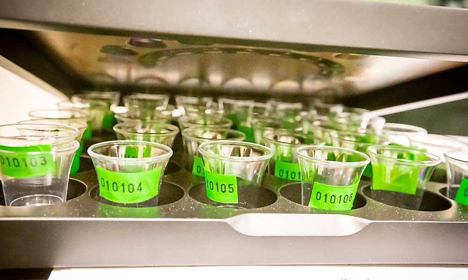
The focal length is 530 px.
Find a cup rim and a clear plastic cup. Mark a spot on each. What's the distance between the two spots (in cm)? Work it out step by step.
Cup rim: pixel (130, 159), depth ≈ 36.2 cm
Clear plastic cup: pixel (129, 171), depth ≈ 36.8 cm
Offset across the image ≈ 0.9 cm
Depth offset = 36.8 - 36.2 = 0.6 cm
Straight-line distance = √(offset across the image² + depth offset²) = √(0.9² + 0.6²) = 1.1 cm
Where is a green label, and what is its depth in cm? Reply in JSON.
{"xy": [128, 185], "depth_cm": 36.1}
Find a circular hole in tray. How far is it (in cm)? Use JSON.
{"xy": [158, 200], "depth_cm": 41.6}
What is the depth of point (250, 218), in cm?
35.5
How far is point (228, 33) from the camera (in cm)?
31.0
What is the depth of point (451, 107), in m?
0.557
